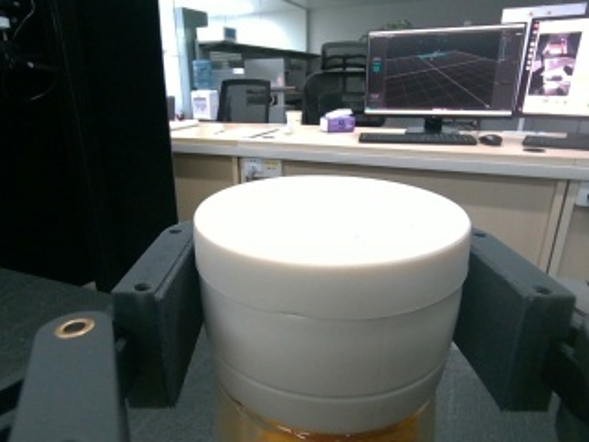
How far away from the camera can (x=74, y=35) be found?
1.214m

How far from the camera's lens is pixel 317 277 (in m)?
0.062

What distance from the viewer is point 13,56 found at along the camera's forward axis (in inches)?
44.23

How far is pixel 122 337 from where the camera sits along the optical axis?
2.73 inches

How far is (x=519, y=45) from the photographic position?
1613 millimetres

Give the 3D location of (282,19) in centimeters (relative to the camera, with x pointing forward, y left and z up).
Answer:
(506.2, 15.5, 255.5)

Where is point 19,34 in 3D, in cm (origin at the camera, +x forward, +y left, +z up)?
(113.1, 79.8, 54.2)

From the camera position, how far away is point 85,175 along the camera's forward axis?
1344mm

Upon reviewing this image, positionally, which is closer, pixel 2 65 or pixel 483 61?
pixel 2 65

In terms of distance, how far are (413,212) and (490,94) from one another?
189.8 cm

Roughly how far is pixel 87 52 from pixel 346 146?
943 millimetres

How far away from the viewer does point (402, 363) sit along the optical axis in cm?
7.0

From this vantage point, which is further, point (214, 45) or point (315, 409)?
point (214, 45)

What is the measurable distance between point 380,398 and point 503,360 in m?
0.025

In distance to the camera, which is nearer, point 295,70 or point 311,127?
point 311,127

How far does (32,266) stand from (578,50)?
2.122 meters

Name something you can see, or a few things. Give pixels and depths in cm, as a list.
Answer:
- white lid (334, 267): 6.2 cm

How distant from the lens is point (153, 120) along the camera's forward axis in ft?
4.086
